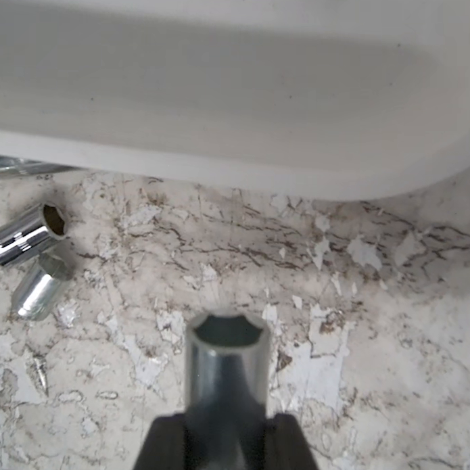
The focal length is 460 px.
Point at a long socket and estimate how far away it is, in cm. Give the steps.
Location: (229, 344)
Edge pixels: (187, 446), (262, 447)
Size in the image = sqrt((262 - 187)^2 + (447 - 446)^2) = 75 px
Real size: about 1.3 cm
Depth = focal length * real size / size in the image = 460 * 1.3 / 75 = 8.0 cm
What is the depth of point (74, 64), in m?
0.17
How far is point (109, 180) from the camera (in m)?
0.17
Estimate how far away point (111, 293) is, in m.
0.18
